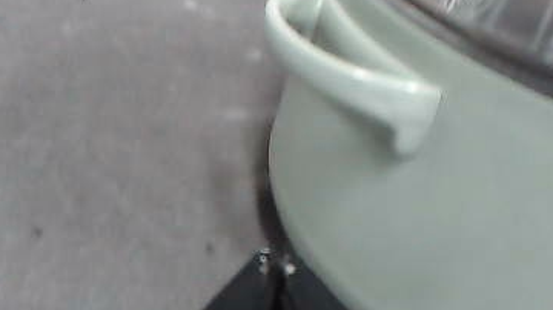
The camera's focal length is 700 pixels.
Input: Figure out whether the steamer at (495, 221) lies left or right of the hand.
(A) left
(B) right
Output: B
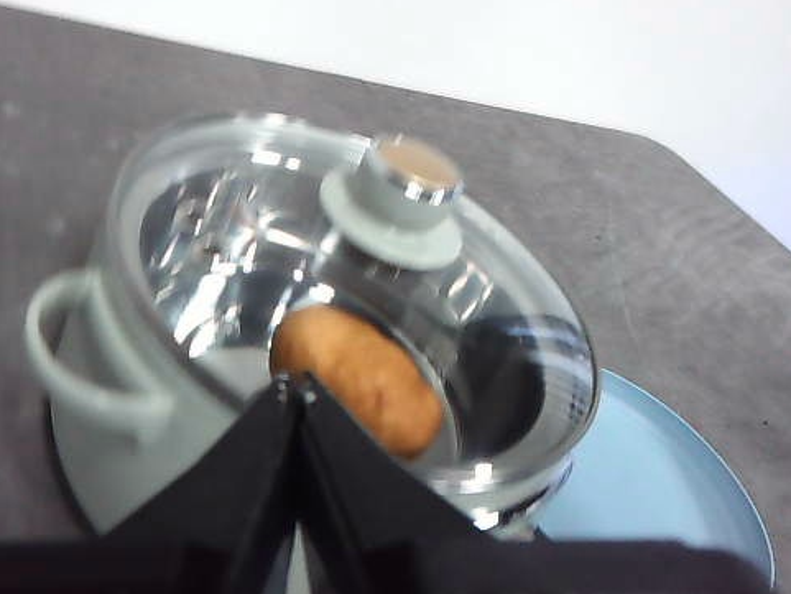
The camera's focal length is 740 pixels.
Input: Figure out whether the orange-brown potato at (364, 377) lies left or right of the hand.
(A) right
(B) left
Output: A
